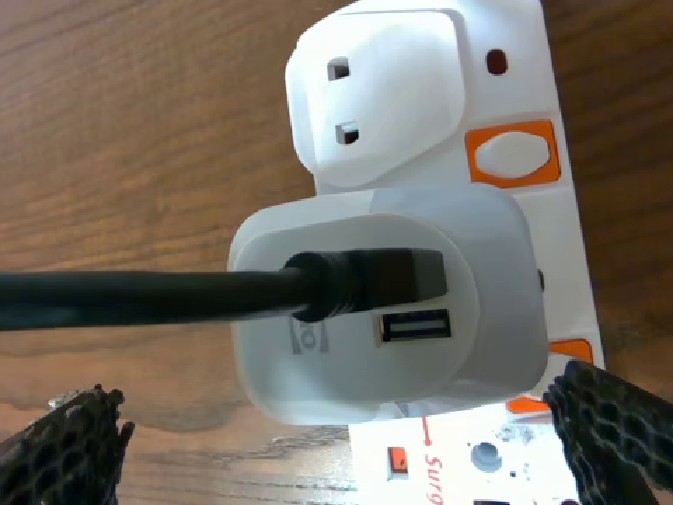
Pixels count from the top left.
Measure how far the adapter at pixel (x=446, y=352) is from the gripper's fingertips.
~3.1 cm.
